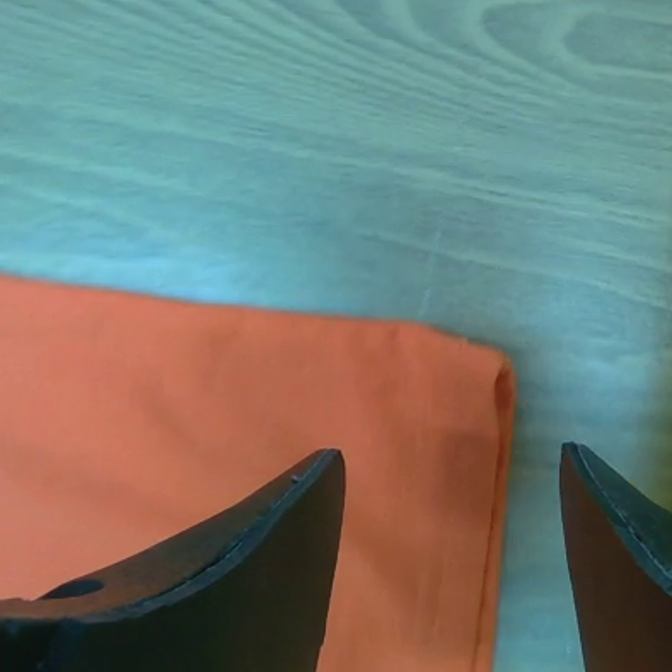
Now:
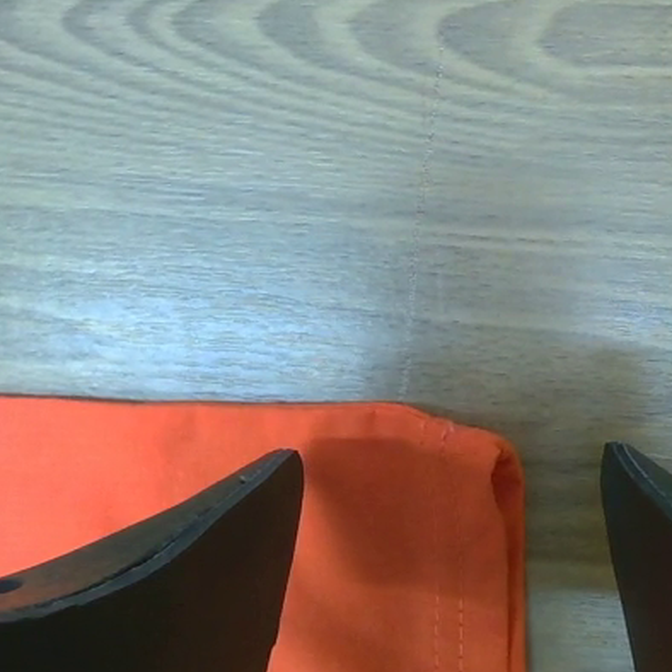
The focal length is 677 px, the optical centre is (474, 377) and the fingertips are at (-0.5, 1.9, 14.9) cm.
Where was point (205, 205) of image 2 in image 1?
[268, 140]
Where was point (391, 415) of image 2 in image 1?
[411, 333]
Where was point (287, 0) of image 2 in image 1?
out of view
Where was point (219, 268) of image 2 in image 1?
[275, 194]
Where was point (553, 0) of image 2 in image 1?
[577, 8]
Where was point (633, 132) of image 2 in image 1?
[631, 122]
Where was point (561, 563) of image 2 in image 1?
[538, 470]
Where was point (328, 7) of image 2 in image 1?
out of view
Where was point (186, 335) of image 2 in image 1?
[241, 248]
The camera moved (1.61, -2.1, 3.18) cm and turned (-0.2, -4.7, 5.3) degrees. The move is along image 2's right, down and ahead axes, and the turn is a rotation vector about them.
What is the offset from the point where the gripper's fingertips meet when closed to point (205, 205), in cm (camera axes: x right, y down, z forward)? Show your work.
Same point in image 1: (268, 140)
Lens distortion: small
With the camera's turn undone = (268, 140) rotated by (0.2, 4.7, -5.3) degrees = (307, 160)
Disparity in x = 307 - 205 = 102 px
Pixels from centre = 307 - 474 = -167 px
Depth = (focal length · move right - pixels from centre · move ahead) / disparity = (677 · 1.61 - (-167) · 3.18) / 102 = (1089.97 - (-531.06)) / 102 = 1621.03 / 102 = 15.9 cm
Right of the camera = (x - centre x) · depth / focal length = (205 - 474) · 15.9 / 677 = -6.3 cm
Down from the camera = (y - centre y) · depth / focal length = (205 - 377) · 15.9 / 677 = -4.0 cm
Offset = (right, down, depth) - fingertips = (-6.3, -4.0, 15.9) - (-0.5, 1.9, 14.9) = (-5.8, -5.9, 1.0) cm
Would closing now pinch that exact spot? no
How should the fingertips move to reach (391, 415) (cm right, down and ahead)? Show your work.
Same point in image 1: (411, 333)
Lens distortion: small
With the camera's turn undone = (411, 333) rotated by (0.2, 4.7, -5.3) degrees = (463, 334)
Disparity in y = 334 - 415 = -81 px
Pixels from centre = 334 - 377 = -43 px
Depth = (focal length · move down - pixels from centre · move ahead) / disparity = (677 · (-2.1) - (-43) · 3.18) / (-81) = (-1421.7 - (-136.74)) / (-81) = -1284.96 / (-81) = 15.9 cm
Right of the camera = (x - centre x) · depth / focal length = (391 - 474) · 15.9 / 677 = -1.9 cm
Down from the camera = (y - centre y) · depth / focal length = (415 - 377) · 15.9 / 677 = 0.9 cm
Offset = (right, down, depth) - fingertips = (-1.9, 0.9, 15.9) - (-0.5, 1.9, 14.9) = (-1.4, -1.0, 1.0) cm
Would closing now pinch that exact spot? maybe
